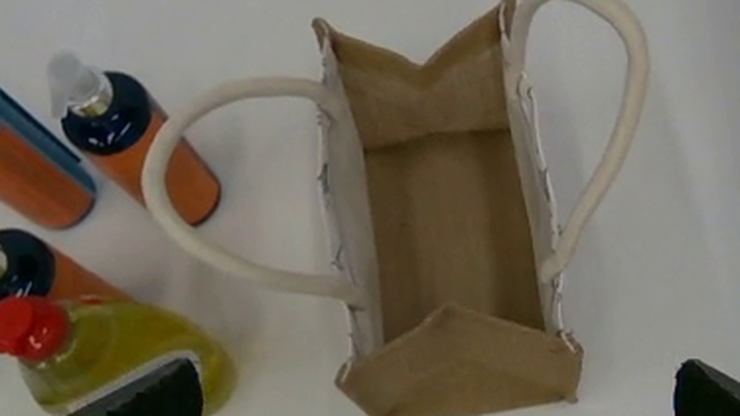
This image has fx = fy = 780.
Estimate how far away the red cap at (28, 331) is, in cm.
37.1
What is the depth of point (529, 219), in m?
0.53
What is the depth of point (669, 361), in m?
0.53
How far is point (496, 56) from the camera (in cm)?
46.8
